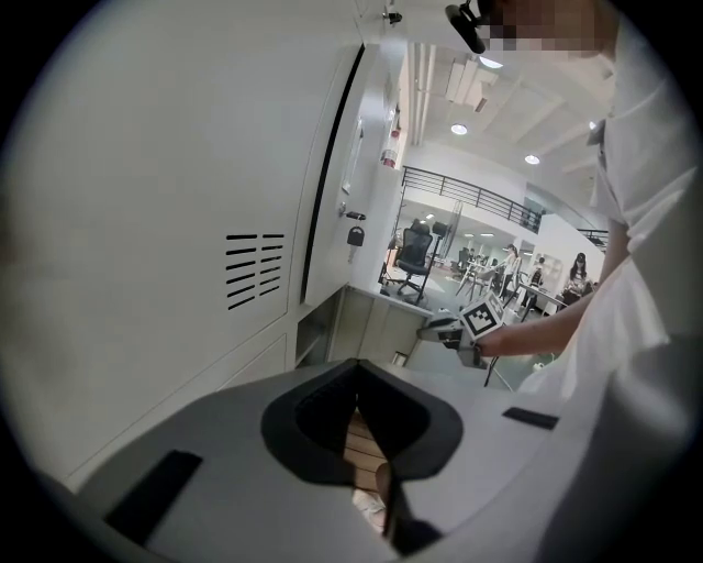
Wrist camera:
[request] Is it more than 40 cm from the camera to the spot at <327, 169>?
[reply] No
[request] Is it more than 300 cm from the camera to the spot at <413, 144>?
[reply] Yes
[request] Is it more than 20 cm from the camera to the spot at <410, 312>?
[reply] Yes
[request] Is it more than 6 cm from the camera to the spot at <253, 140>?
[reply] Yes
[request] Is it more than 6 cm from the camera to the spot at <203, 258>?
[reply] Yes
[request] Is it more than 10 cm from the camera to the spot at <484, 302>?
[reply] Yes
